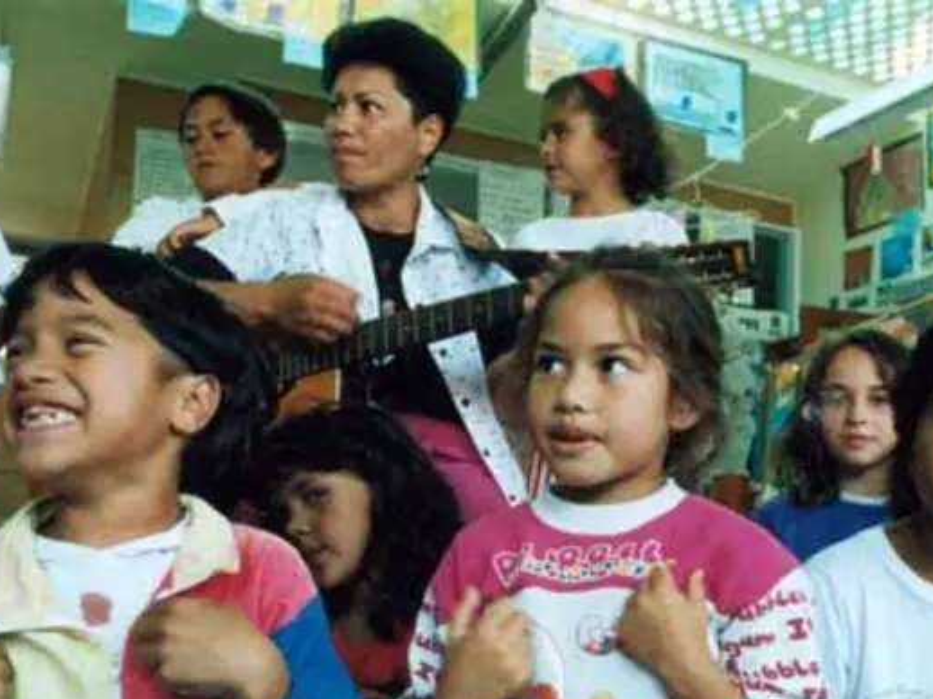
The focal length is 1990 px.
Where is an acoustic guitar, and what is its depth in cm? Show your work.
Position in the image: (460, 316)
Edges: (276, 373), (748, 244)
Span in the image = √((748 − 276)² + (373 − 244)²) = 489 px
Actual span ≈ 59.0 cm
Depth = focal length × actual span / span in the image = 1990 × 59.0 / 489 = 240.1 cm
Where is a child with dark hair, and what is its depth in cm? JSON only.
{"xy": [370, 615], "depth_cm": 219.6}
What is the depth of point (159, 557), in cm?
171.4
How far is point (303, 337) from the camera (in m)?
2.413
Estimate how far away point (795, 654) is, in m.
1.756
